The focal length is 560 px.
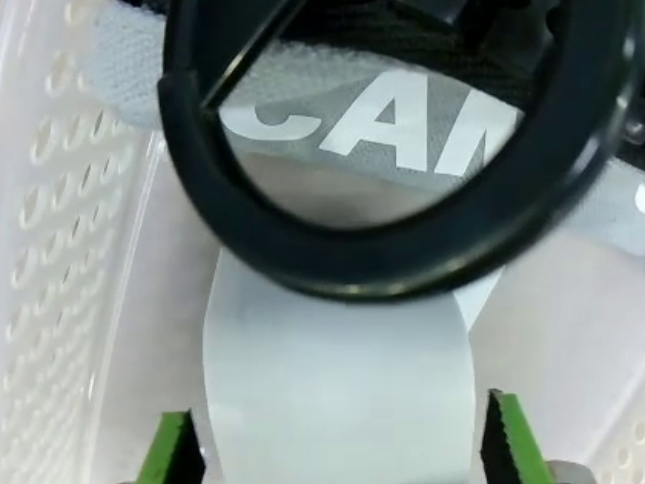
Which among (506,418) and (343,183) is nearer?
(506,418)

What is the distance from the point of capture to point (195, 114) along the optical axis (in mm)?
68

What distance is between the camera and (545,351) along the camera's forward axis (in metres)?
0.176

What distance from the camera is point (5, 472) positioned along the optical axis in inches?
4.35

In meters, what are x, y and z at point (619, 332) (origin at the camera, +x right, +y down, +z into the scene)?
(0.105, 0.031, 0.175)

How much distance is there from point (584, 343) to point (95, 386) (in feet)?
0.541

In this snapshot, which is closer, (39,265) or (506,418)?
(39,265)

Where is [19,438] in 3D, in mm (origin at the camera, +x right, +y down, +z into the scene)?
(-72, 47, 114)

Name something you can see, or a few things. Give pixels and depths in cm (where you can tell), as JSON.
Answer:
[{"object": "basket", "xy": [36, 278], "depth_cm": 10.0}, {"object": "white box", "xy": [335, 371]}, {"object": "grey pouch", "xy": [343, 132], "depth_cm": 12.5}]

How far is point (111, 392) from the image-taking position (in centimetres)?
17.0

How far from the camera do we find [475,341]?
17.2cm

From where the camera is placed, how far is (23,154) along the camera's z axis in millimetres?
80

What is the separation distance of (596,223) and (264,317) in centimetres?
9.8

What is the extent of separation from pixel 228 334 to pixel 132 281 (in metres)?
0.070

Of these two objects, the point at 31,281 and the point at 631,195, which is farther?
the point at 631,195

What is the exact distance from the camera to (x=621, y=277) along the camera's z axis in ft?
0.553

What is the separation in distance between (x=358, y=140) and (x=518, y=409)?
7.8 cm

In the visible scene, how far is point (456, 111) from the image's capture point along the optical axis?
0.382 feet
